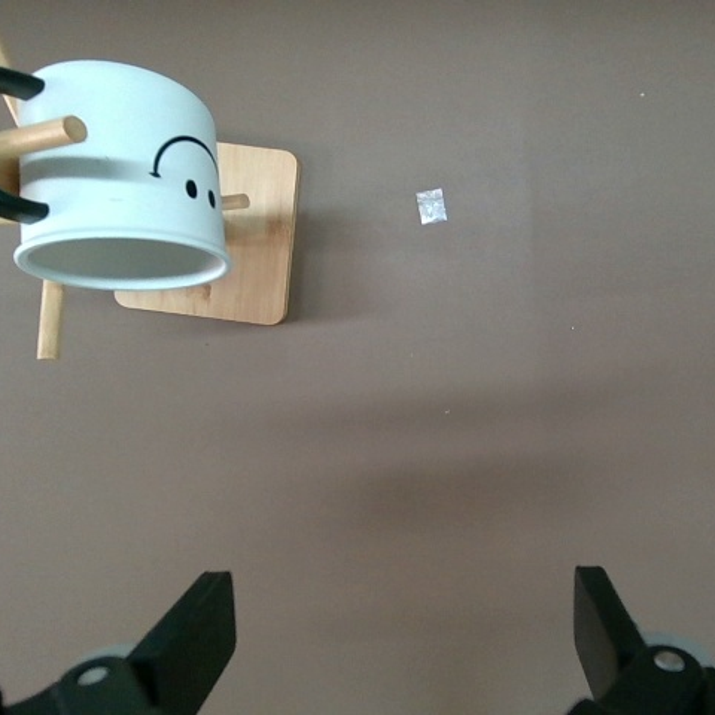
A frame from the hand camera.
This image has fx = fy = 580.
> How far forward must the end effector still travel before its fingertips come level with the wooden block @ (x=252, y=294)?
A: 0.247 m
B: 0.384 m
B
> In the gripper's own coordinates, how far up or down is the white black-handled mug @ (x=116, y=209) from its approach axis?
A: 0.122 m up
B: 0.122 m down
A
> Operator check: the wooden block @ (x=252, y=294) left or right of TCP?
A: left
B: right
A
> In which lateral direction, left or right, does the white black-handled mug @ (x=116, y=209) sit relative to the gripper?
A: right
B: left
B
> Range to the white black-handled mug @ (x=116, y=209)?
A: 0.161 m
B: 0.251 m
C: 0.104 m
B
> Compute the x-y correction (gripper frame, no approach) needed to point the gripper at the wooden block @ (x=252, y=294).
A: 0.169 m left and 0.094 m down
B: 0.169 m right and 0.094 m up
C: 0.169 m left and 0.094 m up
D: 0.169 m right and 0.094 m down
C
